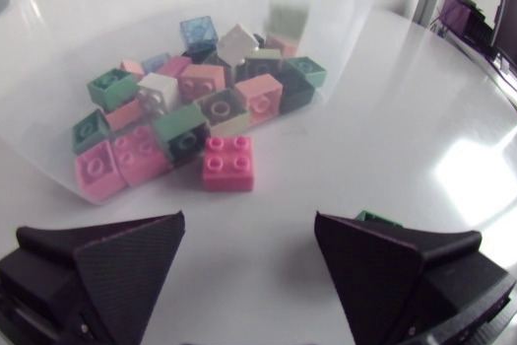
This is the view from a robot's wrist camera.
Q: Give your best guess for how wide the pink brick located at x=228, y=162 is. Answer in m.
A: 0.030 metres
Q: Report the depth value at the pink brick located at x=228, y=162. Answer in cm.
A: 13.7 centimetres
